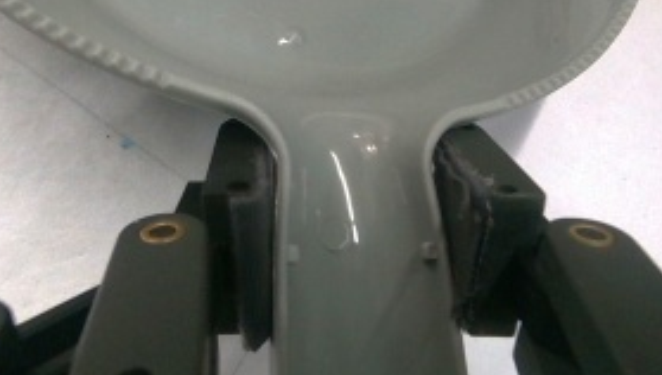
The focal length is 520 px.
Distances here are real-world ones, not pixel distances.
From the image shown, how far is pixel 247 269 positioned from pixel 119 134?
0.188 ft

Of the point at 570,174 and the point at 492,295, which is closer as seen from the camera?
the point at 492,295

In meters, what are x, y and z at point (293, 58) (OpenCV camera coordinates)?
(-0.009, -0.031, 0.126)

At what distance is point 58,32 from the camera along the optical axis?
0.08 meters

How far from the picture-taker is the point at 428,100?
0.11 m

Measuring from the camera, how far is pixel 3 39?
0.374 feet

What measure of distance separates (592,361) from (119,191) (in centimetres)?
9.7

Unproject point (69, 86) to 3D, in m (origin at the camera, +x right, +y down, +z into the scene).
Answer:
(-0.060, -0.023, 0.116)

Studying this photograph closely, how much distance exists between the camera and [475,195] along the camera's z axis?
3.18 inches

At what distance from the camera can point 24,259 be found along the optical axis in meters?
0.11

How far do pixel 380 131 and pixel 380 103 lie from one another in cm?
1.2

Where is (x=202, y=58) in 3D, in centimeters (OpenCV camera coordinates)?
(-3.0, -3.0, 11.8)

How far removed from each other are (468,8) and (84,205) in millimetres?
112

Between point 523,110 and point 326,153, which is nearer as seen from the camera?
point 326,153

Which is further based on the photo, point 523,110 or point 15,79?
point 523,110

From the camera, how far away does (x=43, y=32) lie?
8.3 cm

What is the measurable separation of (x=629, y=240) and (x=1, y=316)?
8.6 centimetres

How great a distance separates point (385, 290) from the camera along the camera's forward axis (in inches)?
3.39

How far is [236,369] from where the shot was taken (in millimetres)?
115

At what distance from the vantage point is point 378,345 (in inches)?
3.23

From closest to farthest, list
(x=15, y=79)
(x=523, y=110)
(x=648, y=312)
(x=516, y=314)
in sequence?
(x=648, y=312) < (x=516, y=314) < (x=15, y=79) < (x=523, y=110)

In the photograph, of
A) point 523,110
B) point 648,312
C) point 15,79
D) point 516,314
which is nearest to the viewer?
point 648,312

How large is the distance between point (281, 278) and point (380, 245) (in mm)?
18
